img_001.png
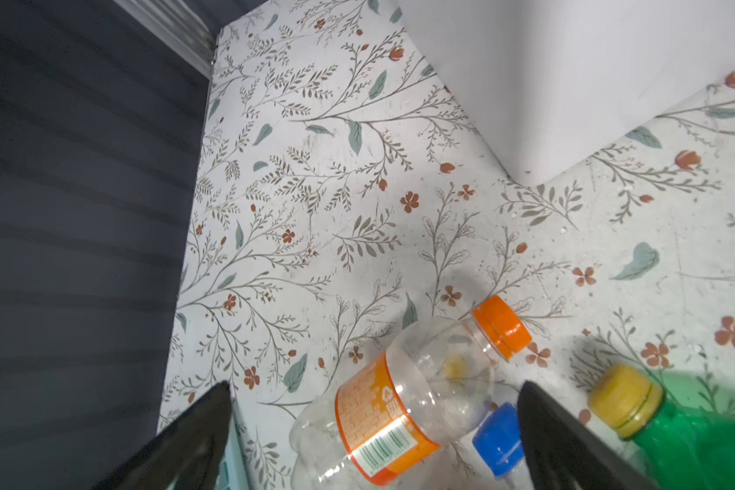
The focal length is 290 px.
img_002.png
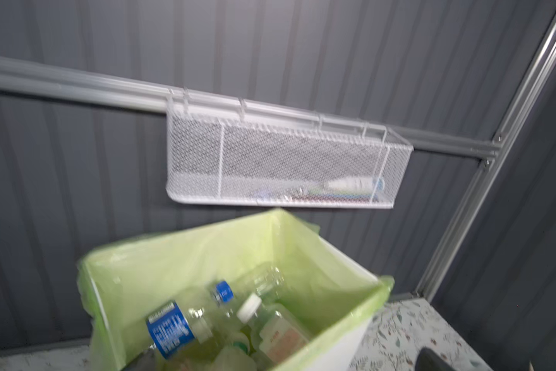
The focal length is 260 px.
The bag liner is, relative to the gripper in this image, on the left.
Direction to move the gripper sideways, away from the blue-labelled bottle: right.
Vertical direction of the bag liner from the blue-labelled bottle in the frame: up
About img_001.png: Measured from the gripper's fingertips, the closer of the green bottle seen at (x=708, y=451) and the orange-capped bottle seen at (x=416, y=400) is the orange-capped bottle.
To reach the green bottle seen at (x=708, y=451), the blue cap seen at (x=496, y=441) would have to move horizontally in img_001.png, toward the right.
